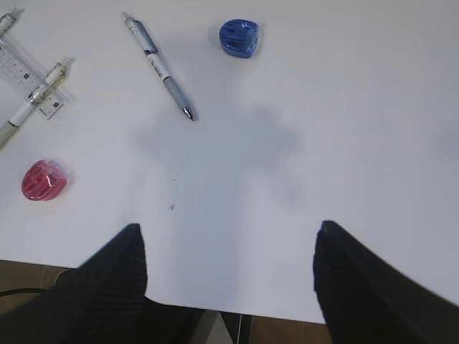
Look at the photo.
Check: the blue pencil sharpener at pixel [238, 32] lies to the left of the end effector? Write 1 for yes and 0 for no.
0
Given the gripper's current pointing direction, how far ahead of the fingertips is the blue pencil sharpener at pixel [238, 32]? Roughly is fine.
The blue pencil sharpener at pixel [238, 32]: 12 inches.
